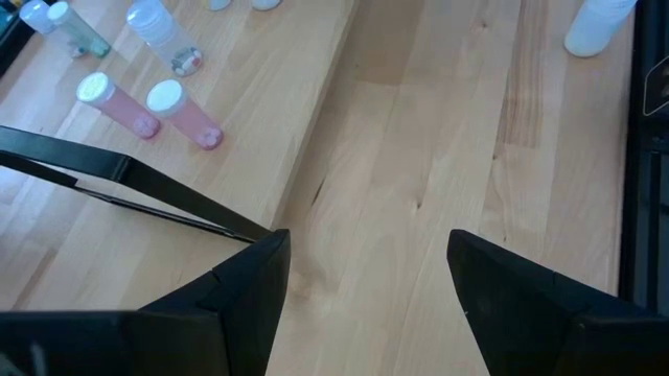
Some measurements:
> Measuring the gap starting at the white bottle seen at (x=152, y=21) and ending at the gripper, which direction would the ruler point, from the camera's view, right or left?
right
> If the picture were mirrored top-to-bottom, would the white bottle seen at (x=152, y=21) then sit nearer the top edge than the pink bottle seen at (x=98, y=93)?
no
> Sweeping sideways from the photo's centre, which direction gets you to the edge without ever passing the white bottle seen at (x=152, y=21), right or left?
right
